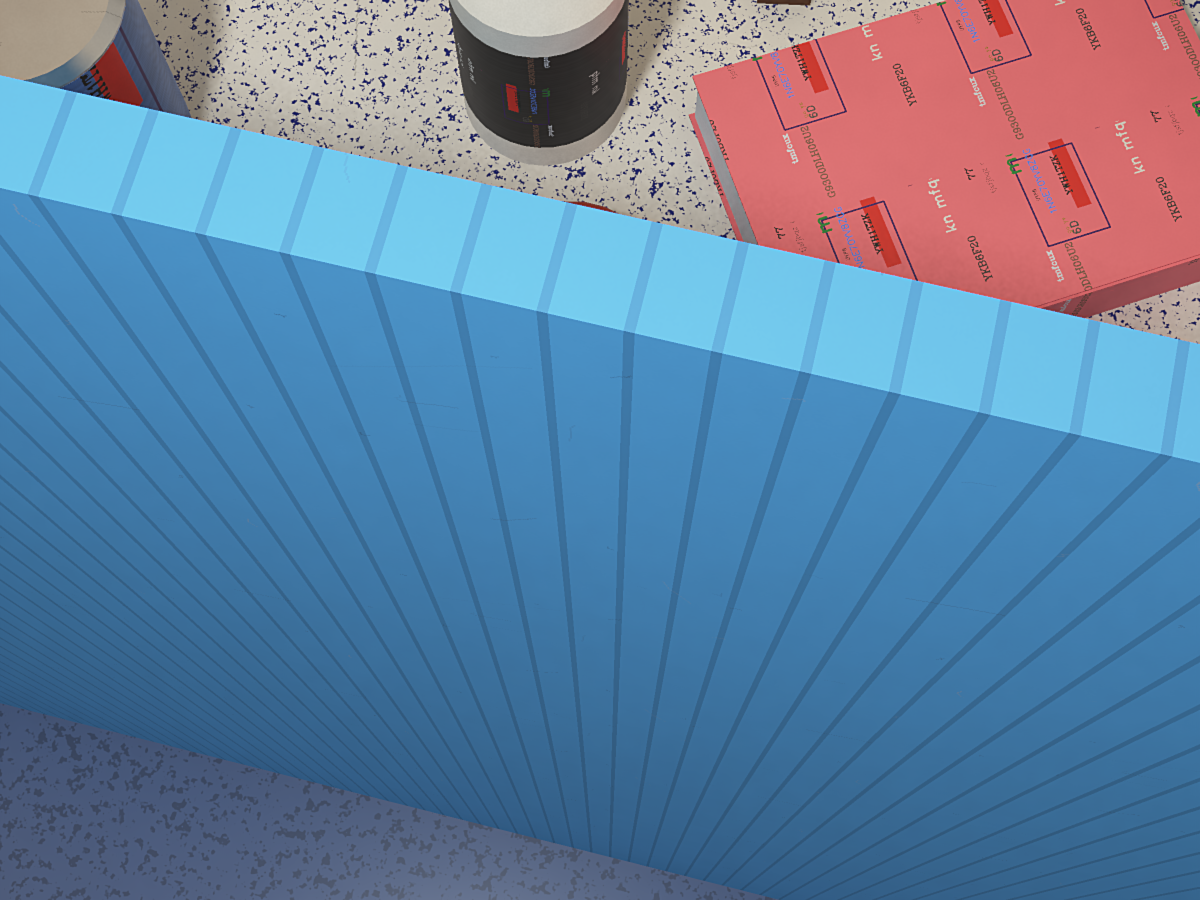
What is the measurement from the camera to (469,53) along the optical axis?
620mm

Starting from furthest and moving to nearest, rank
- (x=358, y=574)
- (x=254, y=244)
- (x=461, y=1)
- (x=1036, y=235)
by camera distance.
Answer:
(x=1036, y=235) → (x=461, y=1) → (x=358, y=574) → (x=254, y=244)

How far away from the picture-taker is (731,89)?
0.654 m

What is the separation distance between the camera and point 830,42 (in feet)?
2.164

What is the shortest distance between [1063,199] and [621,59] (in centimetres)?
17.0

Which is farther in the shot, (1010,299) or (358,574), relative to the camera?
(1010,299)

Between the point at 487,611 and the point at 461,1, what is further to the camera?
the point at 461,1

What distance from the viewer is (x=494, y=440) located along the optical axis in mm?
360

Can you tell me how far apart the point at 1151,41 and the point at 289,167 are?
0.462 m

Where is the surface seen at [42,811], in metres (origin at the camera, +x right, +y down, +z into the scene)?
(-0.429, 0.278, 1.343)

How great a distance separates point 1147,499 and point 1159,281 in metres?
0.372

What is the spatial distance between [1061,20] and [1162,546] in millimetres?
394

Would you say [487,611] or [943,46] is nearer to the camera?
[487,611]

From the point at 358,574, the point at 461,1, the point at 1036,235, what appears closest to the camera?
the point at 358,574

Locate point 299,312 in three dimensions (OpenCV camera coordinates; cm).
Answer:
(-5.4, -2.5, 31.4)

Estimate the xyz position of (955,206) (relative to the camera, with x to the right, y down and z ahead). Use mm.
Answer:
(130, -89, 639)

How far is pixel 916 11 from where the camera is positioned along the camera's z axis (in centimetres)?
66.3

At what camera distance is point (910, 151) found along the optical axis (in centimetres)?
64.6

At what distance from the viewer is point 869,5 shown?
2.295ft

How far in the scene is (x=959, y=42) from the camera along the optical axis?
65.9cm

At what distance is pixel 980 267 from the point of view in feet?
2.072

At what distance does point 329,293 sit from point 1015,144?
16.09 inches

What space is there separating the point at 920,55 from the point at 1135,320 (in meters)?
0.129
